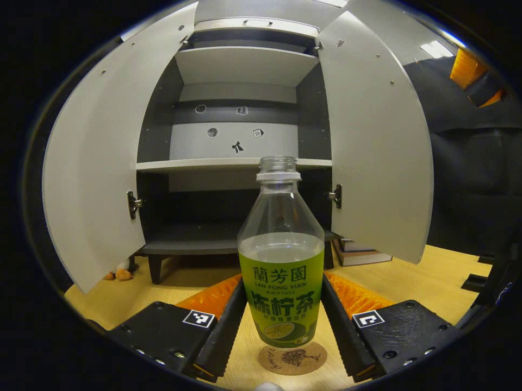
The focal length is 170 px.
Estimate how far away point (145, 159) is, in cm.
31.7
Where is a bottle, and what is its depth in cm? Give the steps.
Position in the image: (282, 234)
Edge pixels: (238, 252), (323, 252)
Span in pixels = 323 - 238 = 85 px
Actual span ≈ 5.3 cm
Depth = focal length · actual span / span in pixels = 170 · 5.3 / 85 = 10.6 cm
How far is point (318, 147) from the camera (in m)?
0.486
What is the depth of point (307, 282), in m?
0.096
